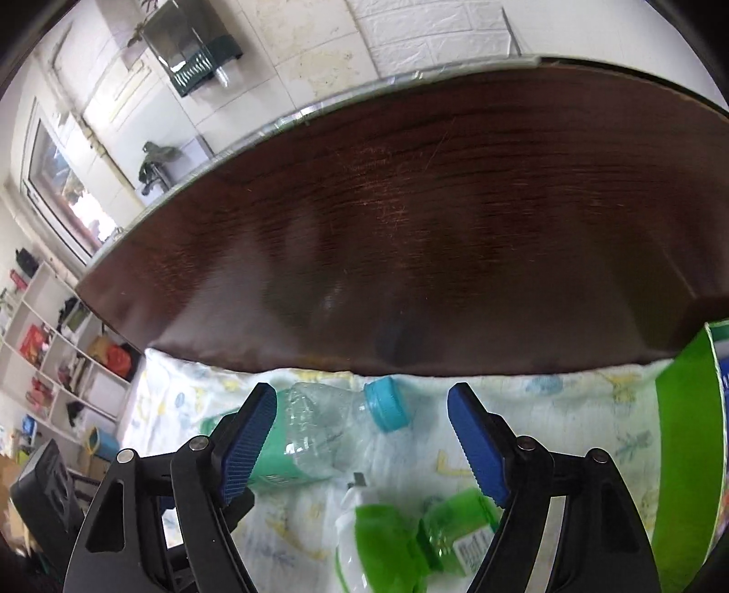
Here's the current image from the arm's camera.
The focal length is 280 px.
[request] camera to the point at (289, 479) distance pls
Tell me briefly.
[reply] Maybe 12.7 cm.
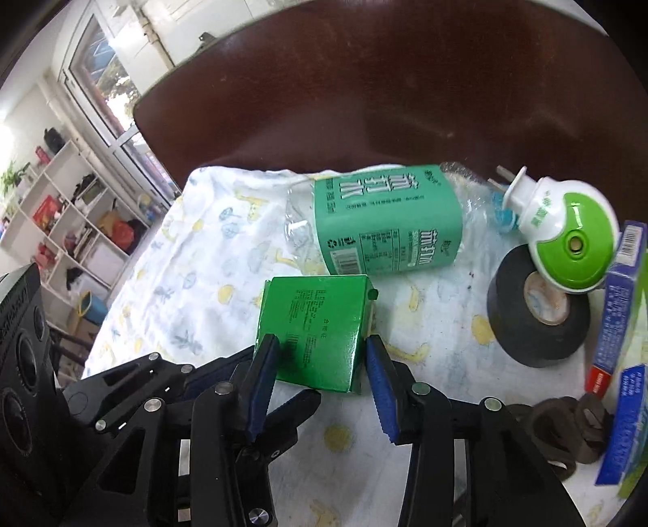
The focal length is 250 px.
[request] camera to the point at (418, 389) distance pls
Tell me briefly.
[reply] Maybe 7.4 cm.
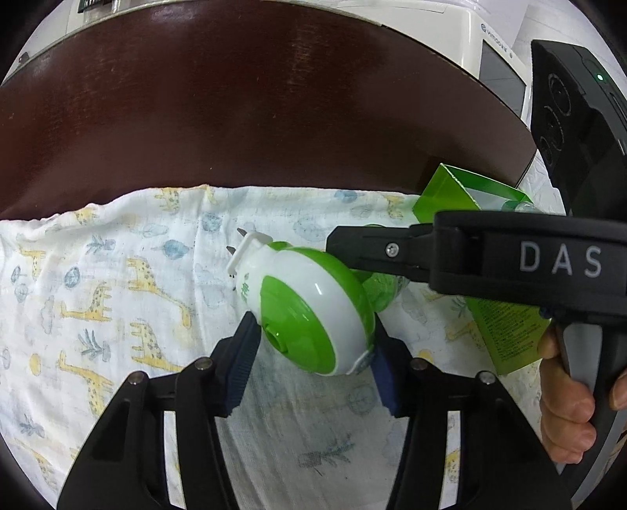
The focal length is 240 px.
[request] camera to the point at (260, 377) distance pls
Tell me briefly.
[reply] Maybe 11.7 cm.
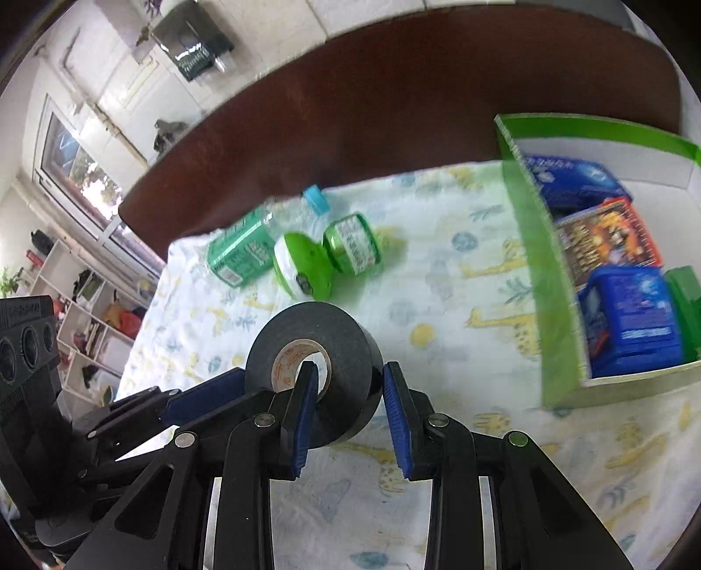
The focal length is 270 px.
[request] camera to the point at (366, 322) distance pls
Tell me briefly.
[reply] Maybe 18.6 cm.
